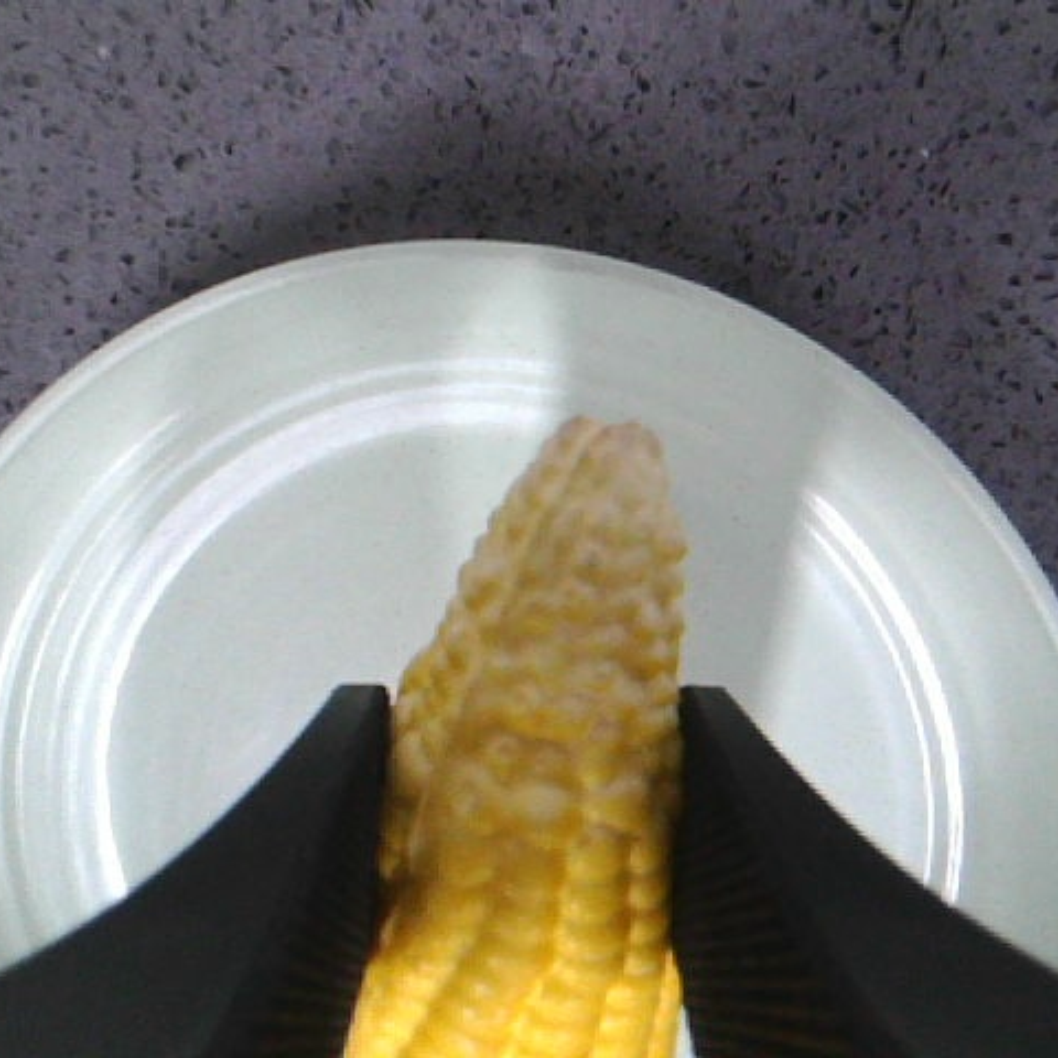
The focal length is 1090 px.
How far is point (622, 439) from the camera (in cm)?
11.5
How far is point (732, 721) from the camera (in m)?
0.11
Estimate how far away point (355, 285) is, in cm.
16.0
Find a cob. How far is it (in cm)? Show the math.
Location: (532, 770)
Opposite edges: (396, 737), (678, 740)
Apparent size = sqrt((678 - 396)^2 + (740 - 737)^2) = 282 px
Physical size: about 2.8 cm
Depth = focal length * physical size / apparent size = 1090 * 2.8 / 282 = 10.8 cm
